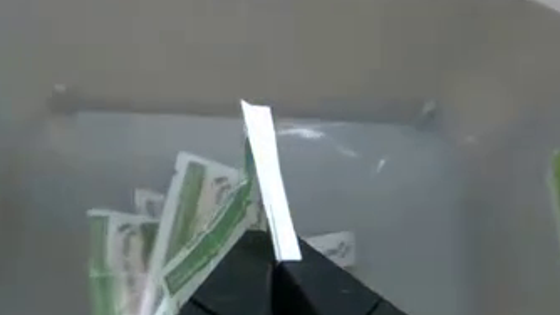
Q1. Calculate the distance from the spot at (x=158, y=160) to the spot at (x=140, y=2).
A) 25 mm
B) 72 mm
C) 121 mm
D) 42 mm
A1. B)

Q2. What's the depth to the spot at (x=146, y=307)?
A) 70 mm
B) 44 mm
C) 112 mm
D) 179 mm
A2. D)

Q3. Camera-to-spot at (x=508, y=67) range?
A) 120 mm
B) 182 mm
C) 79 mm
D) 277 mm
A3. B)

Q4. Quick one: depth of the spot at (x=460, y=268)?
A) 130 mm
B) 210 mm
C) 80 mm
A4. B)

